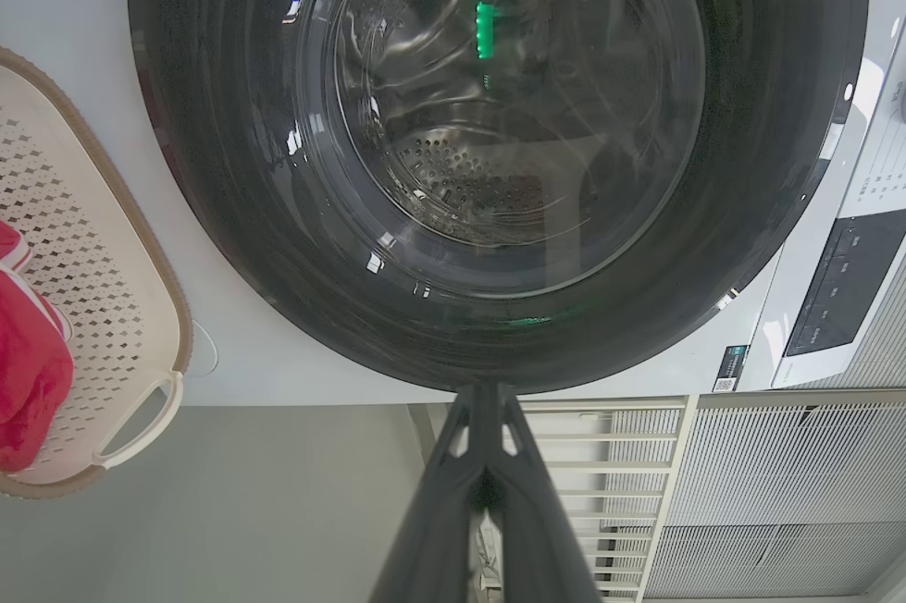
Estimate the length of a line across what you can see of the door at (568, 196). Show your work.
Real span ≈ 49.9 cm
Edge pixels: (185, 196), (814, 196)
Span in the image = 814 − 185 = 629 px
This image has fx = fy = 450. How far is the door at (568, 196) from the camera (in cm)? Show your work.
Distance = focal length × real span / span in the image = 450 × 49.9 / 629 = 35.7 cm
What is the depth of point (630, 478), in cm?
189.8
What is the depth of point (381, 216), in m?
0.44
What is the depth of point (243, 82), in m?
0.32
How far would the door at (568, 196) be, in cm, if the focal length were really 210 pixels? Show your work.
Distance = focal length × real span / span in the image = 210 × 49.9 / 629 = 16.7 cm
